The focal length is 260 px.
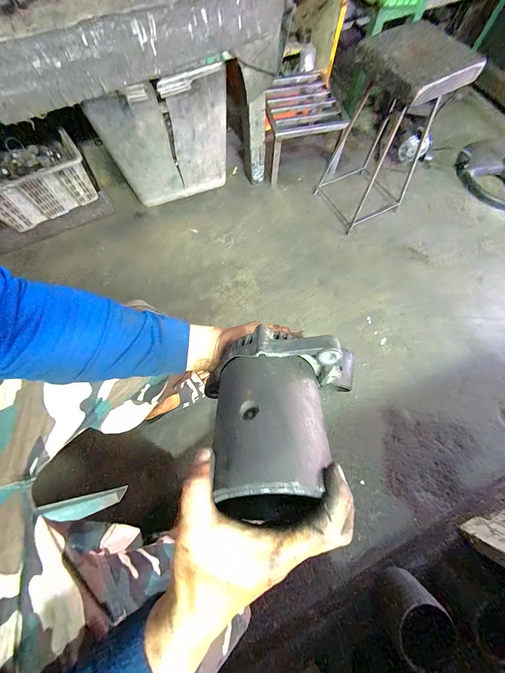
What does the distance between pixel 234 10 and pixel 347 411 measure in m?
1.134

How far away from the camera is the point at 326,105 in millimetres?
1065

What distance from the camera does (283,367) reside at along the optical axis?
0.261 m

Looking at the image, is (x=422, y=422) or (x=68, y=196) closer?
(x=422, y=422)

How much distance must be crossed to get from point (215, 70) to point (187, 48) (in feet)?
0.333

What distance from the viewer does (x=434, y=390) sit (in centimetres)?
85.1

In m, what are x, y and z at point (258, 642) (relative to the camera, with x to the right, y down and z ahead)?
(0.015, 0.720, 0.619)

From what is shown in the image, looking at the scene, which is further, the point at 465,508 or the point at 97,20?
the point at 465,508

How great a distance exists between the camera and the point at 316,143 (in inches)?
47.45

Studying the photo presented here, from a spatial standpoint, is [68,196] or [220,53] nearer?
[220,53]

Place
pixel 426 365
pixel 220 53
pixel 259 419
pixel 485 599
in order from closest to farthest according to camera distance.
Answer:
1. pixel 259 419
2. pixel 485 599
3. pixel 220 53
4. pixel 426 365

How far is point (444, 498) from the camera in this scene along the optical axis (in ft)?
2.474

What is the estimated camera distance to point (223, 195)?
3.637 feet

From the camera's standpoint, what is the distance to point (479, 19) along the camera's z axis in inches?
45.70

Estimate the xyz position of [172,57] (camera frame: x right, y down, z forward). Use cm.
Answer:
(-20.3, -71.4, 65.5)

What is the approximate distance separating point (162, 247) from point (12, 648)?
1014 mm

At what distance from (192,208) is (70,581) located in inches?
44.51

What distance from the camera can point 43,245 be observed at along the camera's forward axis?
3.393 feet

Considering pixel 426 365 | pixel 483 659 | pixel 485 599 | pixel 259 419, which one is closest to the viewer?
pixel 259 419

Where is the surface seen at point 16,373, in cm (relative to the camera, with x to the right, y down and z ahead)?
(-25.4, 3.9, 28.3)

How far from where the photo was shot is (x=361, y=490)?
0.756m

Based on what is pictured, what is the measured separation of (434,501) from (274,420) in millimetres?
845
